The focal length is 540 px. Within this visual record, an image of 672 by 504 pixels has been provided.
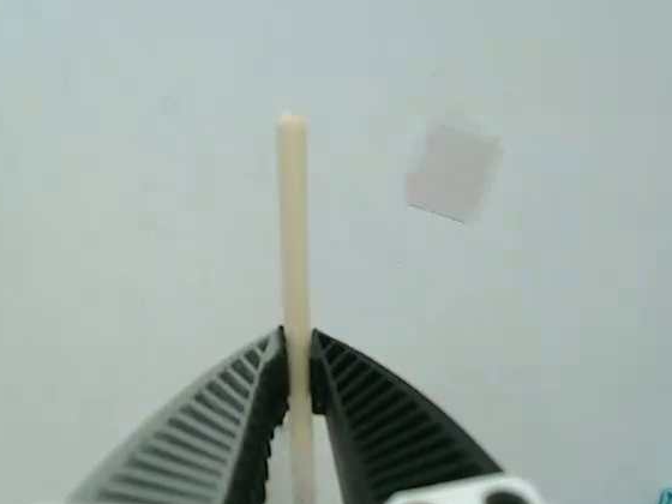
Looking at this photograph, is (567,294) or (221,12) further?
(567,294)

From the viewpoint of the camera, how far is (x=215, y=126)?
0.30 meters

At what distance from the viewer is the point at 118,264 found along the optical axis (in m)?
0.31

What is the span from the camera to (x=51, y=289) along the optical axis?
304mm

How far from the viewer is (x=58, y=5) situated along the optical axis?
0.27m

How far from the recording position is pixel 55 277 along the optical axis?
302 mm

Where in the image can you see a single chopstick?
(291, 226)

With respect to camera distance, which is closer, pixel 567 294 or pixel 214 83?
pixel 214 83

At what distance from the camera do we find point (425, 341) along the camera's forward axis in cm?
39.1

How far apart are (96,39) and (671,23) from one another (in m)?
0.37

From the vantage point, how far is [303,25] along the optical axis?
1.009ft

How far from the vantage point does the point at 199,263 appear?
0.32 meters

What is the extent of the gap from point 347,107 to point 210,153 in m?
0.09

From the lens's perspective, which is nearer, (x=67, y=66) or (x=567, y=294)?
(x=67, y=66)

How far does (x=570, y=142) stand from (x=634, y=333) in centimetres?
17.6

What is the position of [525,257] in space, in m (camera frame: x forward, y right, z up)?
(0.393, 0.137, -0.004)

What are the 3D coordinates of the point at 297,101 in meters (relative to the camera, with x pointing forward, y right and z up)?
(0.316, -0.023, 0.088)

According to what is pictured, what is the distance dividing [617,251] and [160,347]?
1.107 feet
